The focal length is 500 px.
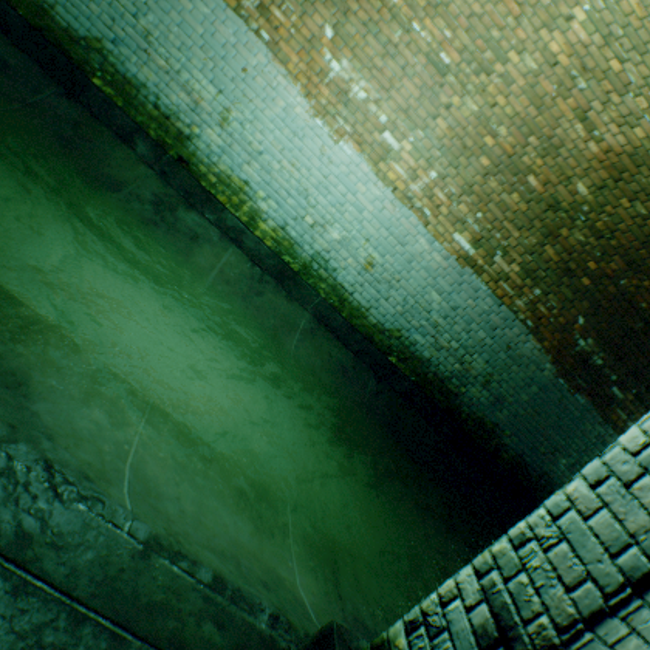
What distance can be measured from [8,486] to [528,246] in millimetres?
6062

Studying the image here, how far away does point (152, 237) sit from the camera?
5.03 m

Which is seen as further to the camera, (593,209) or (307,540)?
(593,209)

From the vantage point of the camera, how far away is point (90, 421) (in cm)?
272

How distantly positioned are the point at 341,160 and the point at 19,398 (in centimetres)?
441

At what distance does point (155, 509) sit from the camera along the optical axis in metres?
2.49

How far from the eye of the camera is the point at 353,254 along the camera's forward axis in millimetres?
6285

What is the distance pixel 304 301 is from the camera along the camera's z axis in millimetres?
6392

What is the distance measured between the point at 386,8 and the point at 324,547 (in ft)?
16.8

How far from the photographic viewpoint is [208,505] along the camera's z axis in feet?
9.89

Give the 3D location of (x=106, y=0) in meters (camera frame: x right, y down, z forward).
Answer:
(-2.34, -3.47, 4.89)

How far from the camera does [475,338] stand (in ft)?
22.7

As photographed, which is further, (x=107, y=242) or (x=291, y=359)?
(x=291, y=359)

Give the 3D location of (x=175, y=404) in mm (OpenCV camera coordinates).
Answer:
(-1092, 556, 3741)

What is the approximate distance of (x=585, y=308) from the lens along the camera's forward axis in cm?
674

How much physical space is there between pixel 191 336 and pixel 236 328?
0.64 m

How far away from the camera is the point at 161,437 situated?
3.15 metres

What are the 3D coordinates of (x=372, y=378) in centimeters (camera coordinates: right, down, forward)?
(63, 66, 673)

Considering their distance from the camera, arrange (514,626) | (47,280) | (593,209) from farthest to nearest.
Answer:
(593,209)
(47,280)
(514,626)

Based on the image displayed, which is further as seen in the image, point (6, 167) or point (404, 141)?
point (404, 141)

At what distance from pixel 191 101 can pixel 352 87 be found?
6.07 feet

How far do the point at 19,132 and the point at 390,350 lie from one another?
4961 millimetres

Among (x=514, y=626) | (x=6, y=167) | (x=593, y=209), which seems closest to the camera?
(x=514, y=626)
